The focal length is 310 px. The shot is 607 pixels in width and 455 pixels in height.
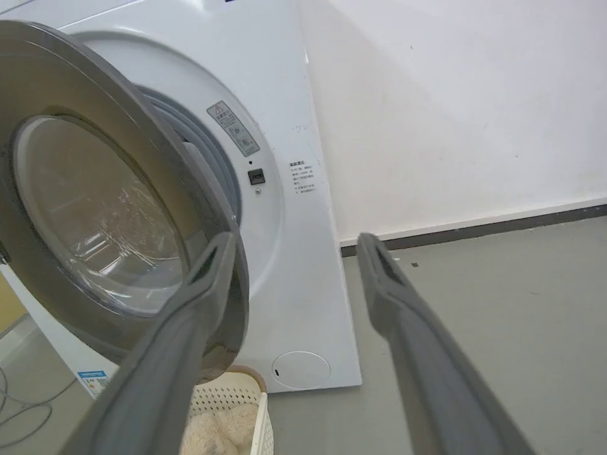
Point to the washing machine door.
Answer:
(89,208)

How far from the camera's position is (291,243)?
48.2cm

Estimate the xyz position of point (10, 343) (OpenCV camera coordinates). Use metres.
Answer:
(-1.016, 0.404, 0.990)

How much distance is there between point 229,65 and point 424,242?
0.877 m

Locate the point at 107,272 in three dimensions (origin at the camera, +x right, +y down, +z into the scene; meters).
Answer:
(-0.342, 0.079, 0.522)

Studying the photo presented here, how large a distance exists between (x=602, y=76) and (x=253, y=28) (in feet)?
3.326

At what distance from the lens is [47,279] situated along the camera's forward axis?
496mm

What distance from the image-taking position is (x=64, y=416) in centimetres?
72.4

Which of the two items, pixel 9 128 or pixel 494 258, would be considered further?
pixel 494 258

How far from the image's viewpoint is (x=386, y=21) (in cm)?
78.4

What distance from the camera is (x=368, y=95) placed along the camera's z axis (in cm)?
86.1

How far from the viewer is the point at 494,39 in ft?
2.624

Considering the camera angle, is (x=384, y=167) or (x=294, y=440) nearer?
(x=294, y=440)

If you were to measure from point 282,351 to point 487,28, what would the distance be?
3.040 ft

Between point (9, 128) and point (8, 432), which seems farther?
point (8, 432)

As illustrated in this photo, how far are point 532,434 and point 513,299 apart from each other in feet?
1.147

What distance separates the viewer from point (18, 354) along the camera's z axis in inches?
38.64

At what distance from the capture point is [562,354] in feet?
2.069

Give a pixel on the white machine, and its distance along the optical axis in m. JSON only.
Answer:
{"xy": [292, 265], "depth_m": 0.500}
